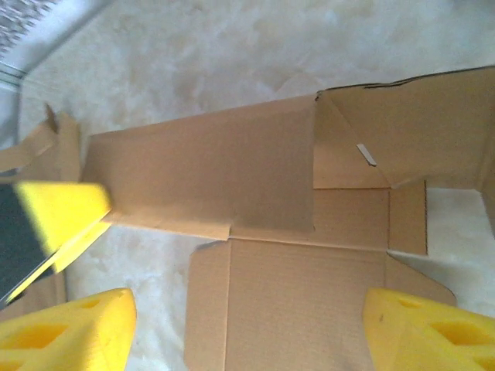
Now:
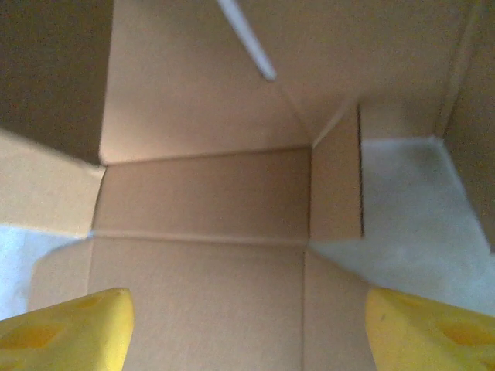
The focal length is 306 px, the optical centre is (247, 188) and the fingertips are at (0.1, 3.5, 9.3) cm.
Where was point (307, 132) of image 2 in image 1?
[388, 180]
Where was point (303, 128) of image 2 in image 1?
[386, 178]
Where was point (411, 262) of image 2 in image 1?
[459, 264]
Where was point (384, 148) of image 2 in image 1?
[441, 192]
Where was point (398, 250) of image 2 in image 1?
[450, 256]
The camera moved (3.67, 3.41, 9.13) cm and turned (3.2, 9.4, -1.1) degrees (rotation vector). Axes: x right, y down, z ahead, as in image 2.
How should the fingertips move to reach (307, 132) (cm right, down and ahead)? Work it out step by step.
Same point in image 1: (388, 180)
Lens distortion: small
Corrected for the turn = (388, 180) rotated by (-3.2, -9.4, 1.1) degrees = (331, 199)
Shift in y = 199 - 132 = 67 px
Pixels from centre = 199 - 188 = 11 px
Depth = (focal length * move down - pixels from centre * move ahead) / shift = (306 * 3.41 - 11 * 9.13) / 67 = (1043.46 - 100.43) / 67 = 943.03 / 67 = 14.1 cm
Right of the camera = (x - centre x) * depth / focal length = (307 - 247) * 14.1 / 306 = 2.8 cm
Down from the camera = (y - centre y) * depth / focal length = (132 - 188) * 14.1 / 306 = -2.6 cm
From the fingertips = (right, down, depth) - fingertips = (2.8, -2.6, 14.1) - (0.1, 3.5, 9.3) = (2.7, -6.1, 4.8) cm
Would the fingertips close on that exact spot? no
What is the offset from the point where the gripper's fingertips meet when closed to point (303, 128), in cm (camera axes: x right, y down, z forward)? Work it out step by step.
Same point in image 1: (386, 178)
Lens distortion: small
Corrected for the turn = (386, 178) rotated by (-3.2, -9.4, 1.1) degrees = (329, 197)
Shift in y = 197 - 128 = 69 px
Pixels from centre = 197 - 188 = 9 px
Depth = (focal length * move down - pixels from centre * move ahead) / shift = (306 * 3.41 - 9 * 9.13) / 69 = (1043.46 - 82.17) / 69 = 961.29 / 69 = 13.9 cm
Right of the camera = (x - centre x) * depth / focal length = (303 - 247) * 13.9 / 306 = 2.5 cm
Down from the camera = (y - centre y) * depth / focal length = (128 - 188) * 13.9 / 306 = -2.7 cm
From the fingertips = (right, down, depth) - fingertips = (2.5, -2.7, 13.9) - (0.1, 3.5, 9.3) = (2.4, -6.2, 4.6) cm
Would the fingertips close on that exact spot? no
